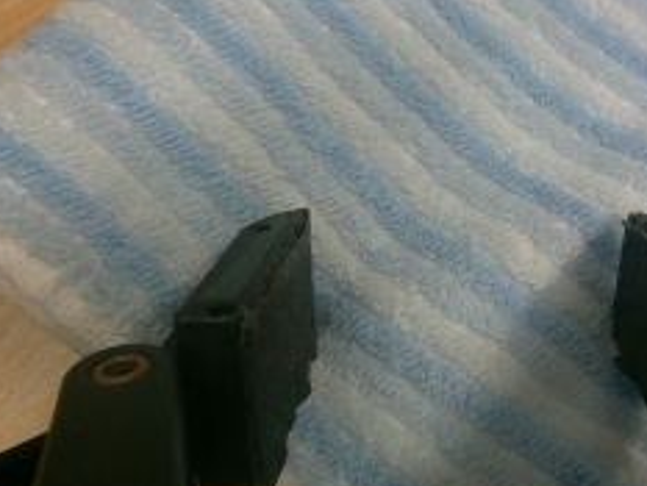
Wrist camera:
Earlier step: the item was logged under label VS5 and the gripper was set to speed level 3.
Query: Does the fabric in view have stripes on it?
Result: Yes, the fabric has stripes.
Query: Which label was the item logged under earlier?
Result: VS5
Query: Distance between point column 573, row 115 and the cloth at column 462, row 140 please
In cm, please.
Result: My estimate is 2.2 cm.
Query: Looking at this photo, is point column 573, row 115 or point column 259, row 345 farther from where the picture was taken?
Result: It's point column 573, row 115.
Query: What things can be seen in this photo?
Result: Striped towel, wooden surface, gripper fingers
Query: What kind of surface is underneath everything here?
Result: A light wooden surface
